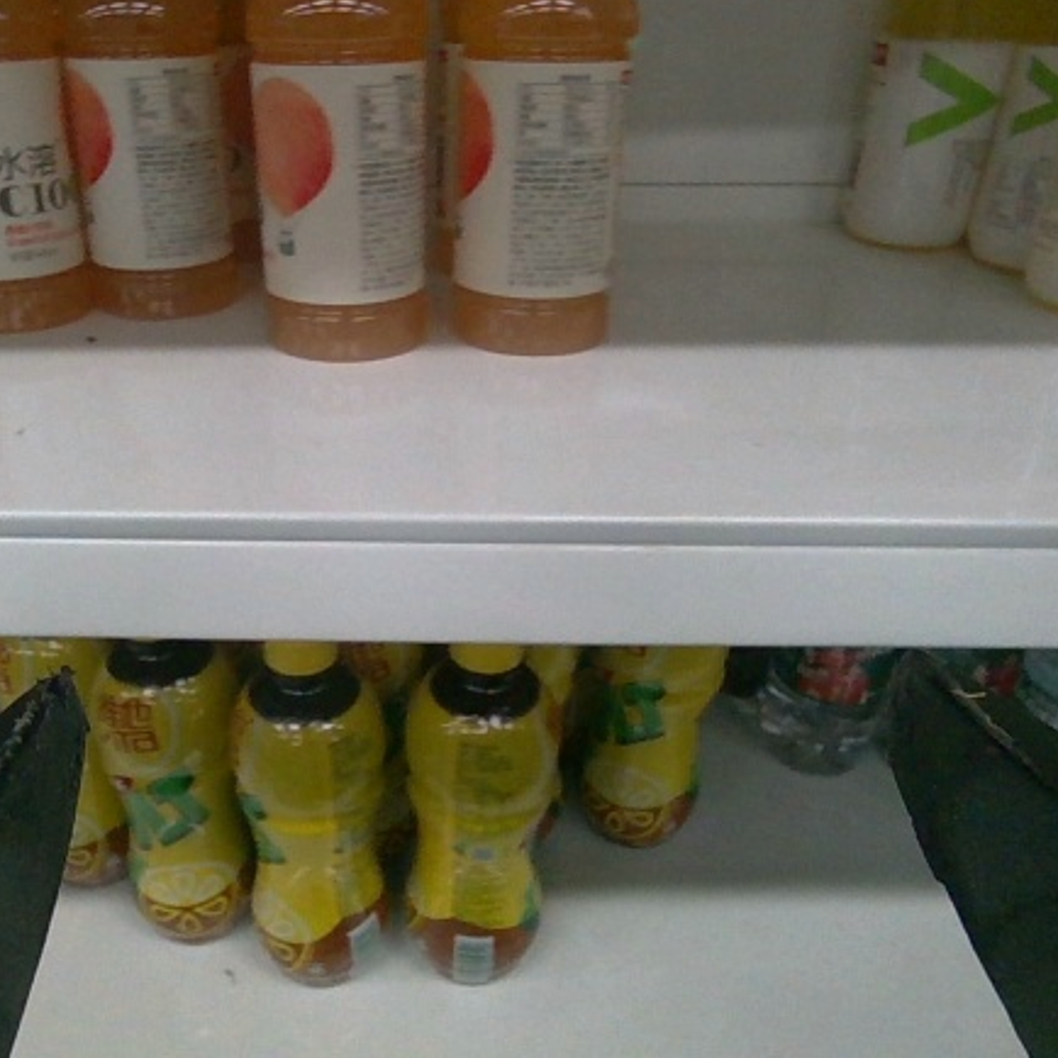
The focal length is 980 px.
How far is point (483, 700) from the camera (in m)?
0.394
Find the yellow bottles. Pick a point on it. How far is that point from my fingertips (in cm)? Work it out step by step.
Where the fingertips would meet: at (475, 716), depth ~ 10.0 cm
Yellow bottles: at (313, 827), depth ~ 41.3 cm
Ahead = object depth - fingertip depth = 41.3 - 10.0 = 31.3 cm
Right of the fingertips ~ -4.1 cm
Down from the fingertips ~ 11.8 cm
Total distance = sqrt(ahead**2 + right**2 + down**2) = sqrt(31.3**2 + (-4.1)**2 + 11.8**2) = 33.7 cm
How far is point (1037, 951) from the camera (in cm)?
8.2
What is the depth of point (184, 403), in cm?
34.5
